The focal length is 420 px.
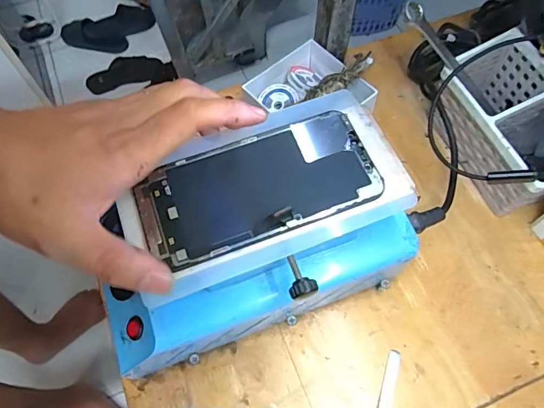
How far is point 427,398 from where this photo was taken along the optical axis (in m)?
0.343

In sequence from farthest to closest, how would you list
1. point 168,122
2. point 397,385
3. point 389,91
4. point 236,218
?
point 389,91
point 397,385
point 236,218
point 168,122

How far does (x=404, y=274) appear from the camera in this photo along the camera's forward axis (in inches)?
15.31

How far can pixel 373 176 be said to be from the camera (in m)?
0.280

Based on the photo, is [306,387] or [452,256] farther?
[452,256]

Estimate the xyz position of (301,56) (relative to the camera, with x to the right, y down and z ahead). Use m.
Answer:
(0.033, -0.164, 0.465)

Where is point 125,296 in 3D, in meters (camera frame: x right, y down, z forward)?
(-0.117, 0.073, 0.331)

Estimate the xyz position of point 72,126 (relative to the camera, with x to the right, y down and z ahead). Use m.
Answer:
(-0.112, -0.043, 0.234)

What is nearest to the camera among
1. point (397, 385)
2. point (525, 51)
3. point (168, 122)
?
point (168, 122)

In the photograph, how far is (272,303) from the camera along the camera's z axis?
1.002 feet

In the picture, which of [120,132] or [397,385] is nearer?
[120,132]

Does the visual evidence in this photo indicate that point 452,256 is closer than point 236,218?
No

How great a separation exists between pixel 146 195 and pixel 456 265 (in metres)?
0.288

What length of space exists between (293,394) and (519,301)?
21.8 cm

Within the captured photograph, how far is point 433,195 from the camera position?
420 mm

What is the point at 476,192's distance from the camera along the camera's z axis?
0.420 metres

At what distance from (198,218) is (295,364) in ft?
0.562

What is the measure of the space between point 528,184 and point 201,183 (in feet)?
0.872

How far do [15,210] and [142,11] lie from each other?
1.472 metres

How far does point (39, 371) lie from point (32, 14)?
118.2cm

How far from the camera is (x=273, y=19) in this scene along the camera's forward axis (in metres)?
1.619

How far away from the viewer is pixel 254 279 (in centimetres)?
30.7

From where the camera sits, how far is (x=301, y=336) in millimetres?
369
